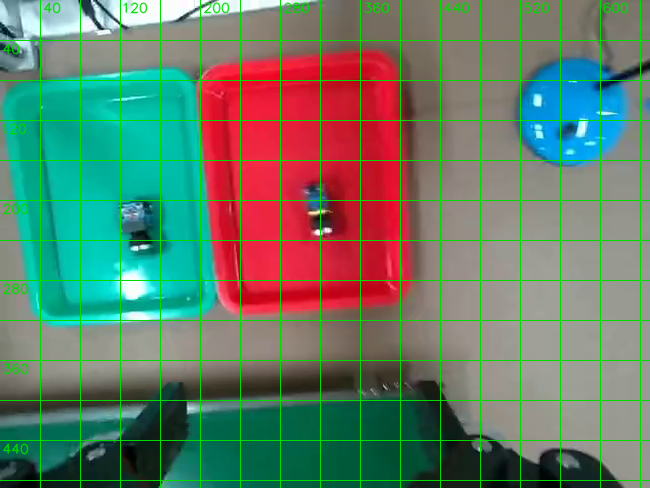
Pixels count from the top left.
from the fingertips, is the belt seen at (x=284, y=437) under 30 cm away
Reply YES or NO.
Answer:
NO.
